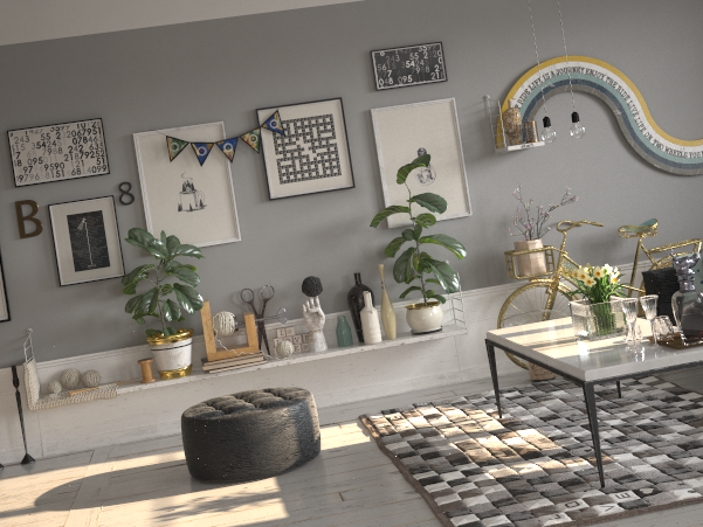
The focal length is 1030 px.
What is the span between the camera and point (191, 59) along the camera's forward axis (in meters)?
6.65

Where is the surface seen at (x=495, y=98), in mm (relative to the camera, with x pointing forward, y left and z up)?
(6980, -977, 1121)

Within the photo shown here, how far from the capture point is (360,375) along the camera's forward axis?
693cm

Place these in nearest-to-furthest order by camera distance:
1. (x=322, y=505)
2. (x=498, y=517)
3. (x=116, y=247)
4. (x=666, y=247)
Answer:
(x=498, y=517) < (x=322, y=505) < (x=116, y=247) < (x=666, y=247)

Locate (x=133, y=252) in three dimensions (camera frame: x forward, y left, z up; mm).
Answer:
(6663, 1402, 69)

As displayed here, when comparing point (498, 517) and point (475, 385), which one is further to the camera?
point (475, 385)

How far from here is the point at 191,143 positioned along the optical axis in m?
6.63

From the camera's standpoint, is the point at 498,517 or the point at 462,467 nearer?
the point at 498,517

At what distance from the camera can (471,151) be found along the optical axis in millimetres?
6971

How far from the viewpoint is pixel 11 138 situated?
6.48m

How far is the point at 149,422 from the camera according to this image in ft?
22.1

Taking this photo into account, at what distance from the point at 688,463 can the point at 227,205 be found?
3373 mm

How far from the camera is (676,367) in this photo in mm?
4362

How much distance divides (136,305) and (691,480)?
3.45 metres

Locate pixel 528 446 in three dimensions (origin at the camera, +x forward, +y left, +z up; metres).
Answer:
(5.11, -0.86, -0.89)

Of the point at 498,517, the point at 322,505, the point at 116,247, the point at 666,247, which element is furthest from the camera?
the point at 666,247

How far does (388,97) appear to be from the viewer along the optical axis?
6867 mm

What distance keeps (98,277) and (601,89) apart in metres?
3.60

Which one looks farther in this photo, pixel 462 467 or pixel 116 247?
pixel 116 247

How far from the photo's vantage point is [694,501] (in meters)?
4.07

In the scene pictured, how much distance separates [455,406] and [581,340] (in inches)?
55.5

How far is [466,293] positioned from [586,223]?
977 mm

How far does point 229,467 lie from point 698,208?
12.7 ft
